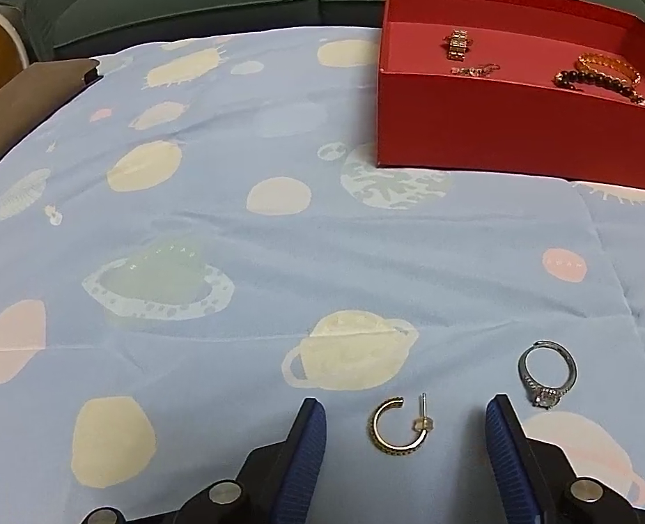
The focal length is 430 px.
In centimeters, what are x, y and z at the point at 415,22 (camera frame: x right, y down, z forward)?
(7.2, -21.7, 34.0)

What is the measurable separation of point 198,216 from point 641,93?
330 millimetres

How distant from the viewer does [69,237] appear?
0.190 m

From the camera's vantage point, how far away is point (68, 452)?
119 millimetres

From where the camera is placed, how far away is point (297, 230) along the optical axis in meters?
0.174

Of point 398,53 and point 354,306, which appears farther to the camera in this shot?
point 398,53

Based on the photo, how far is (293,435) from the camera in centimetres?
9.7

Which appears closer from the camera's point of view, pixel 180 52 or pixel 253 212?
pixel 253 212

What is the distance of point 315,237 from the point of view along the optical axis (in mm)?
171

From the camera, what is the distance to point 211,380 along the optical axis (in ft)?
0.437

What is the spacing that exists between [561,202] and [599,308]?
59 millimetres

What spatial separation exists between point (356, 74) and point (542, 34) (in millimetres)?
201

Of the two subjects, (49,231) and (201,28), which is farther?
(201,28)

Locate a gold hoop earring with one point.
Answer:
(398,424)

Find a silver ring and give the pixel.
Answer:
[547,373]

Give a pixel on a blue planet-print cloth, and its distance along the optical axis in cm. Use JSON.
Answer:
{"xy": [196, 224], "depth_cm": 18.3}

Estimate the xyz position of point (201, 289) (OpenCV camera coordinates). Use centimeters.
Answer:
(-4.6, 1.0, 15.9)

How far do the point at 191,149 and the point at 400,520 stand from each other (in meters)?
0.203

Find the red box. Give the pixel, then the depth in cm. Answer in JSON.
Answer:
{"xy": [558, 141], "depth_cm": 16.9}

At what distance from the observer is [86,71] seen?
12.85 inches

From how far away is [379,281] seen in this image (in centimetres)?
15.4
